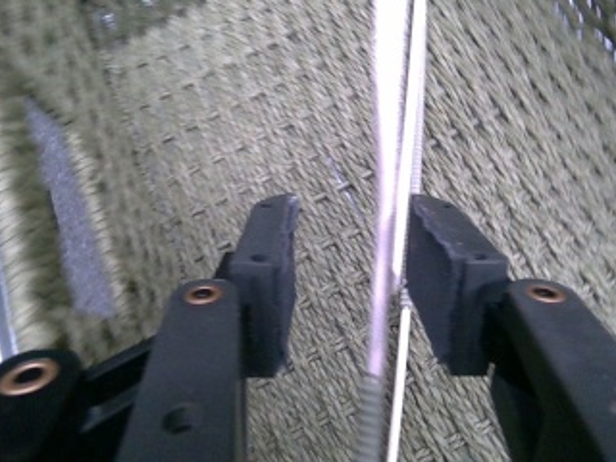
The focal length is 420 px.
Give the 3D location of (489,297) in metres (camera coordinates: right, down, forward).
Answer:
(0.035, 0.013, 0.078)

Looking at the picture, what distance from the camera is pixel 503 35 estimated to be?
0.23 metres

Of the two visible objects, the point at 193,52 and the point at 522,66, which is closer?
the point at 522,66

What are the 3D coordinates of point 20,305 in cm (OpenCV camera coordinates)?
(-6.1, 1.6, 9.1)

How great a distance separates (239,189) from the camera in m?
0.22

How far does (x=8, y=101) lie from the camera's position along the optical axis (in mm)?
119

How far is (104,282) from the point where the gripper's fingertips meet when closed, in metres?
0.08

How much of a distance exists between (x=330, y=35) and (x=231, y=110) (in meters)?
0.07

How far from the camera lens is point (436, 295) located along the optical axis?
87mm

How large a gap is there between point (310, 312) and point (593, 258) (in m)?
0.13

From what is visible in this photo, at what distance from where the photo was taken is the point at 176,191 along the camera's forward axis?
224 mm

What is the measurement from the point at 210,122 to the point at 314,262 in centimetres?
10.0

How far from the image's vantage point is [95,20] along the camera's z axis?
0.26 m

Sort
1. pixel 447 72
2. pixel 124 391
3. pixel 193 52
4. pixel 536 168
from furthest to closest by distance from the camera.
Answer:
pixel 193 52, pixel 447 72, pixel 536 168, pixel 124 391

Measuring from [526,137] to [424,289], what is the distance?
154 mm

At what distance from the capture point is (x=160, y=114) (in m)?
0.24

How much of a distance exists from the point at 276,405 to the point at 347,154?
12.6cm

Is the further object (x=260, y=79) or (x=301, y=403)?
(x=260, y=79)

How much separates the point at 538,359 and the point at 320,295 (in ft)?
0.46

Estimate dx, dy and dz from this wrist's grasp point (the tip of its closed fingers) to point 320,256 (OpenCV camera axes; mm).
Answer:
(-3, 17, 96)

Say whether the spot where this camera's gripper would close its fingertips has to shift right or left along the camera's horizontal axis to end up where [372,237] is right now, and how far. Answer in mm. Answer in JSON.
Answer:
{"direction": "right", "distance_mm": 22}

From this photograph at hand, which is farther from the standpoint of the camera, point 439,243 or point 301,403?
point 301,403

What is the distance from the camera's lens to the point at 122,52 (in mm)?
254

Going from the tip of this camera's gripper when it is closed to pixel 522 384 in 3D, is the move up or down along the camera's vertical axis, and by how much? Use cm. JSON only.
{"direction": "down", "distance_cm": 3.0}

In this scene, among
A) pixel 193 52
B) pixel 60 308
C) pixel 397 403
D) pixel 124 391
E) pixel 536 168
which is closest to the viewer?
pixel 124 391

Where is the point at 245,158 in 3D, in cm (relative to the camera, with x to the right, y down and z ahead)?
(-3.3, -3.8, 22.4)

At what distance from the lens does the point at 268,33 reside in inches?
9.64
